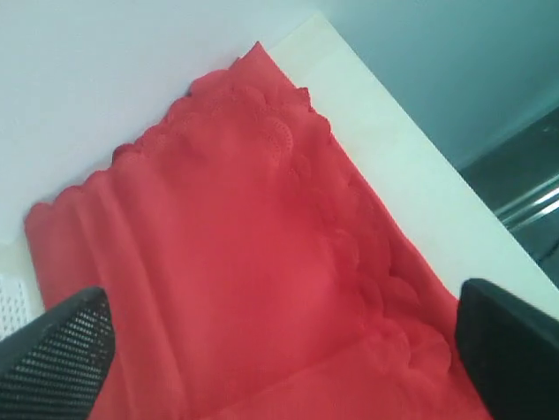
(1) Looking at this photo, is the surface at column 416, row 397 or the surface at column 439, row 70 farther from where the picture was taken?
Solution: the surface at column 439, row 70
(2) Is the surface at column 50, row 69 or is the surface at column 125, row 225 the farther one from the camera?
Solution: the surface at column 125, row 225
(3) Am I right that the surface at column 182, row 61 is closer to the camera than the surface at column 83, row 36, or not? Return a boolean.
Solution: false
(4) Looking at this photo, what's the depth of the surface at column 351, row 358?
Solution: 307 mm
(5) what's the real distance the surface at column 416, row 397 to the surface at column 182, row 61
Solution: 316 mm
